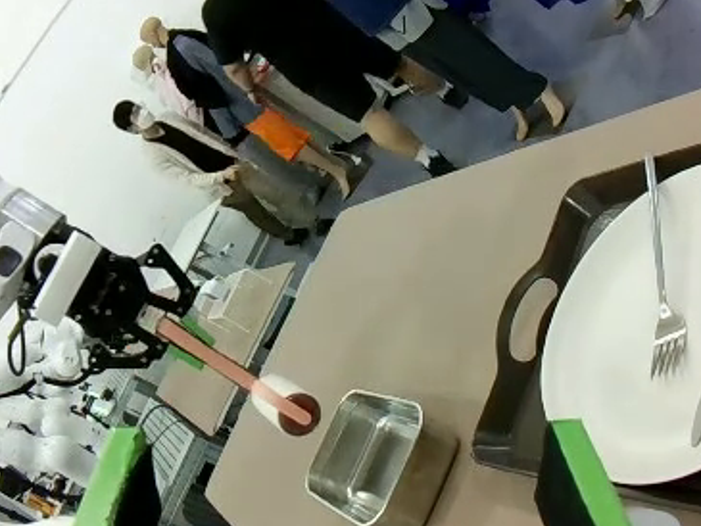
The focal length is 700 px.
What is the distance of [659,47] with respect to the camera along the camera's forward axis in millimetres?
2181

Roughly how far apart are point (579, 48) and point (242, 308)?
5.559 feet

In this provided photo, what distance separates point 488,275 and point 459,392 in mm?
143

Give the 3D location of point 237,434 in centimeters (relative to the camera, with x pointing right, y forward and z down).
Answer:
(-19.8, 118.5, 30.0)

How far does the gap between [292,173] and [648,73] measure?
2.800 m

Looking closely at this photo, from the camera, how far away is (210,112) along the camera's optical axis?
417.9 cm

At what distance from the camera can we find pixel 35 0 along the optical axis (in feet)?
14.823

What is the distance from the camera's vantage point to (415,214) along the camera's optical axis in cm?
102.4

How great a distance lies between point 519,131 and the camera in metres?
2.747

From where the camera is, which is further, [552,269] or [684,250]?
[552,269]

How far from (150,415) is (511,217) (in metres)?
2.303

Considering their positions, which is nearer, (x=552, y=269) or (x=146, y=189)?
(x=552, y=269)

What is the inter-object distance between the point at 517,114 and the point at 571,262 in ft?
7.401

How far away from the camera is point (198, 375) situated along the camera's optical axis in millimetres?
2462

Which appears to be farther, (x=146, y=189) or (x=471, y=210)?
(x=146, y=189)

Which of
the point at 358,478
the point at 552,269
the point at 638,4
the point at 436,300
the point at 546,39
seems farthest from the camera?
the point at 546,39

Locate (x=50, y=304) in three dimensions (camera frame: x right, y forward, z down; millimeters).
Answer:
(-240, 524, 33)

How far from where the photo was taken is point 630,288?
0.530 meters

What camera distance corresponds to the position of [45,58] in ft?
14.932

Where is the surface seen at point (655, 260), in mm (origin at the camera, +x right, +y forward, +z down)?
(236, 506, -2)

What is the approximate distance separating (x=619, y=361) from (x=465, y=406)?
20.3cm

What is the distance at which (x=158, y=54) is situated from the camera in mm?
4072

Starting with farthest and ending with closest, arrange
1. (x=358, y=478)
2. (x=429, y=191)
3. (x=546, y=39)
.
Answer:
(x=546, y=39) > (x=429, y=191) > (x=358, y=478)
